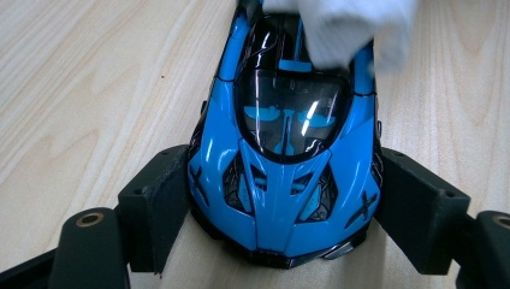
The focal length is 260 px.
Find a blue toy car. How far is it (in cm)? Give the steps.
Pixel: (285, 164)
Edge pixels: (254, 260), (319, 70)
Span in the image = √((319 − 254)² + (260 − 70)²) = 201 px
Physical span ≈ 6.3 cm
Distance = focal length × physical span ÷ span in the image = 260 × 6.3 ÷ 201 = 8.1 cm
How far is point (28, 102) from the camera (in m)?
0.135
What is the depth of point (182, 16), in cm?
15.6
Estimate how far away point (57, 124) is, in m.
0.128
